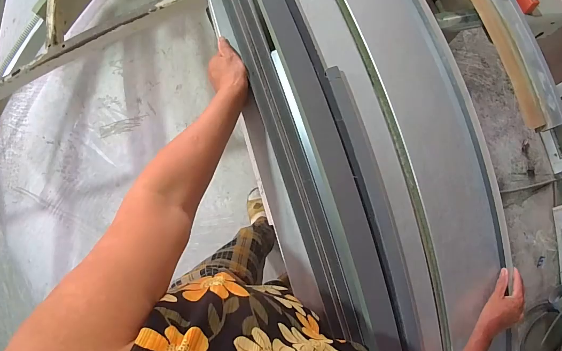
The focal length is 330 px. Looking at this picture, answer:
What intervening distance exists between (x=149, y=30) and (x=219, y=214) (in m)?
0.894

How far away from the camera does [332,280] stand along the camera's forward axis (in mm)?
470

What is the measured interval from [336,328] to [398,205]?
21.4 centimetres

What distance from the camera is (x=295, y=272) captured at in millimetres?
488

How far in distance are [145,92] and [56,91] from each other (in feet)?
1.615

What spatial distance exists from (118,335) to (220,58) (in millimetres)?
436

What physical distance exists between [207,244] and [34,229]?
87.9cm

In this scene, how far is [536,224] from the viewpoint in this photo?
3.945 ft

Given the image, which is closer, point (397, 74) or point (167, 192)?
point (167, 192)

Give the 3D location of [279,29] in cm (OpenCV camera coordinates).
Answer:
(0.0, -23.5, 49.5)

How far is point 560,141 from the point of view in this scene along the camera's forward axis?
1202 mm

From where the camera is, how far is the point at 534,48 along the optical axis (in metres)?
0.424

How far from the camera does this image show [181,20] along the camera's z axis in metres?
1.332

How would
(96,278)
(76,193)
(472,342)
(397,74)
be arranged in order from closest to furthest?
1. (96,278)
2. (472,342)
3. (397,74)
4. (76,193)

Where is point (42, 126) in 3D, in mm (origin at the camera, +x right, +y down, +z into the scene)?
(-1147, -220, 1283)

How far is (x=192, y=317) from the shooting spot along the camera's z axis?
0.237 m

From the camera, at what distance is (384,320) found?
1.441 feet

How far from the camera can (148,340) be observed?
0.185 metres

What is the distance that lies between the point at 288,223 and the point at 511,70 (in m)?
0.497

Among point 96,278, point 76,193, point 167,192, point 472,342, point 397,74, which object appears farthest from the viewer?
point 76,193

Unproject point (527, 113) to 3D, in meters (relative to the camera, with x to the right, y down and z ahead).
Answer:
(0.456, -0.105, 0.476)
